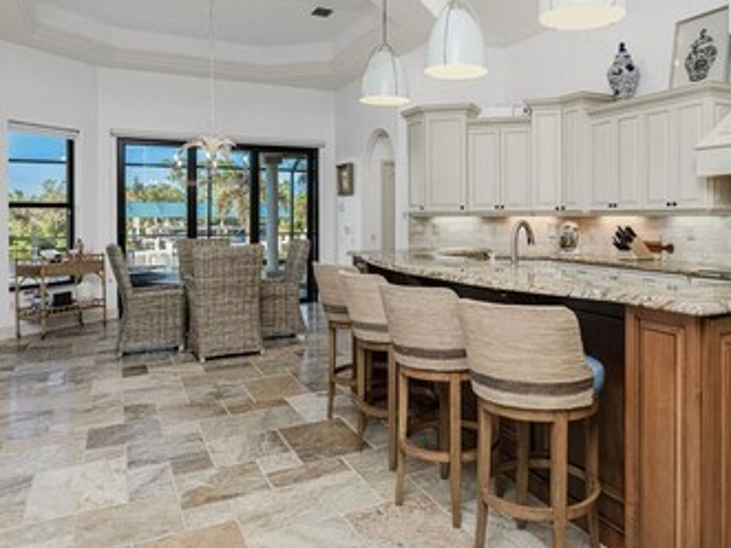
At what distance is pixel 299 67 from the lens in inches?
316

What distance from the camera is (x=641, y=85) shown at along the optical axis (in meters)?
5.40

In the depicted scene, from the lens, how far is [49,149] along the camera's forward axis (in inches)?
307

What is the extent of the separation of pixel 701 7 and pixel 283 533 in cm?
497

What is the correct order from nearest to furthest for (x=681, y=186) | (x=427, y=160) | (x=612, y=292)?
(x=612, y=292), (x=681, y=186), (x=427, y=160)

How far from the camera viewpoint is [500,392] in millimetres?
2211

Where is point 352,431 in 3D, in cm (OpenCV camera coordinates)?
(-5, 94, 389)

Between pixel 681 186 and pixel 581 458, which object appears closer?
pixel 581 458

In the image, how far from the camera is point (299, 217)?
9.30m

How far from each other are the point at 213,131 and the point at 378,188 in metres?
2.32

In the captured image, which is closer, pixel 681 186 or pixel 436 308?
pixel 436 308

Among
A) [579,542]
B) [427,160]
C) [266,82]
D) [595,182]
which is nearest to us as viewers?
[579,542]

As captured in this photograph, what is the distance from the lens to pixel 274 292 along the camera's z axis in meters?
6.46

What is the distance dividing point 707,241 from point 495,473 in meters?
3.43

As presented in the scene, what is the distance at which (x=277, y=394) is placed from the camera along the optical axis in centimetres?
473

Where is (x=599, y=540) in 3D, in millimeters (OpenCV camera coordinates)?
(930, 1041, 2412)

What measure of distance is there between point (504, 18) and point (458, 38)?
144 inches

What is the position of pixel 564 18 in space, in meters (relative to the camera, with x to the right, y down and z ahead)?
(0.87, -1.11, 2.52)

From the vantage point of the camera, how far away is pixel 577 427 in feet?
8.69

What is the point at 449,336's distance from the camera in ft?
8.77

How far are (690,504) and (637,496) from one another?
20 cm

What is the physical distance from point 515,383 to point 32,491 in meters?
2.43

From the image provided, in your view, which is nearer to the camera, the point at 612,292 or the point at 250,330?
the point at 612,292
